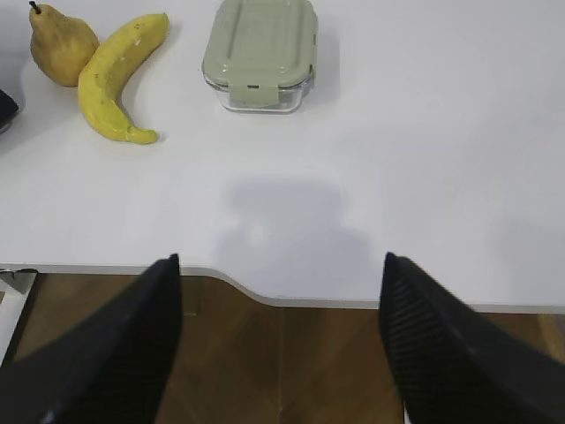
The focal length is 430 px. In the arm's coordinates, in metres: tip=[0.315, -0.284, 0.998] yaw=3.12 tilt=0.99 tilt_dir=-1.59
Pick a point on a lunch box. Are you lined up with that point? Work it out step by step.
Lunch box: pixel (260, 52)
Going straight down, the gripper lands at: (278, 396)
Error right in the image ≈ -0.012 m
Error up in the image ≈ 0.289 m
Image right, in the arm's axes = (cos(yaw), sin(yaw)) = (cos(3.12), sin(3.12)) = (-1.000, 0.022)
Image up, in the arm's axes = (-sin(yaw), cos(yaw)) = (-0.022, -1.000)
Move = error right × image right + error up × image up = -0.012 × (-1.000, 0.022) + 0.289 × (-0.022, -1.000) = (0.006, -0.289) m
Goal = tip + move = (0.315, -0.284) + (0.006, -0.289) = (0.321, -0.573) m
Length of the move = √(0.006² + (-0.289)²) = 0.289 m
Lined up (within 0.02 m)? 0.289 ≥ 0.02, so no
